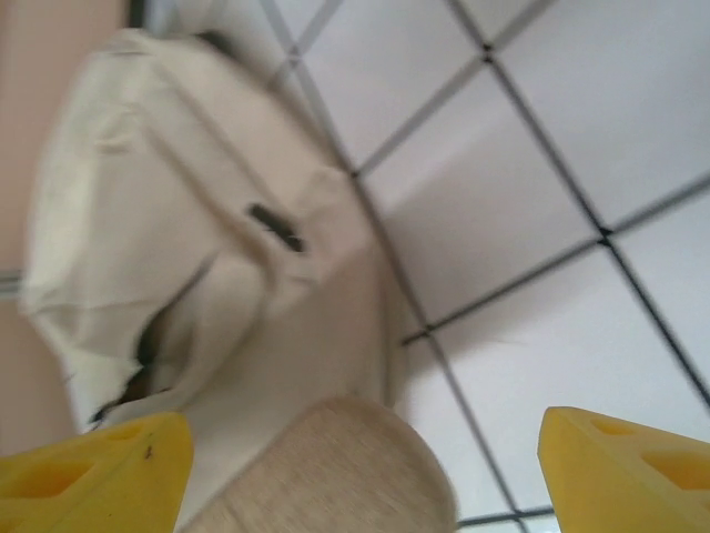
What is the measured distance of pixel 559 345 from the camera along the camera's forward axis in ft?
0.636

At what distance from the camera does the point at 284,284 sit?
266 millimetres

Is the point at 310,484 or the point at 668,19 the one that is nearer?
the point at 310,484

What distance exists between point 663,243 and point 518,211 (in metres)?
0.058

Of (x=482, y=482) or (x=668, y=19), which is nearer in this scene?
(x=668, y=19)

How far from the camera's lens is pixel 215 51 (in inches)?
11.45

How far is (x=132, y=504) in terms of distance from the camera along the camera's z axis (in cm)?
7.2

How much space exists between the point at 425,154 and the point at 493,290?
7.9 cm

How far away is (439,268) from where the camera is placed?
0.231m

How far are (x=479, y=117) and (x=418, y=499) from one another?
0.168 m

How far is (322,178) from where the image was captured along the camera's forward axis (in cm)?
25.9

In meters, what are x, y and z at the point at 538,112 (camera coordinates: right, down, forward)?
(0.081, -0.070, 0.191)

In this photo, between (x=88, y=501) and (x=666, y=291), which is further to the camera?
(x=666, y=291)

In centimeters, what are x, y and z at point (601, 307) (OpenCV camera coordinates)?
(10.3, 1.5, 18.1)

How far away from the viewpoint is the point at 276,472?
0.136 m

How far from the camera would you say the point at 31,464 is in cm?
6.9

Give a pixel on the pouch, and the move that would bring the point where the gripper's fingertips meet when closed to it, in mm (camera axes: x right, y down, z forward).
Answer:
(239,233), offset (-77, -59, 189)

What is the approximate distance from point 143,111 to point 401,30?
0.191 m
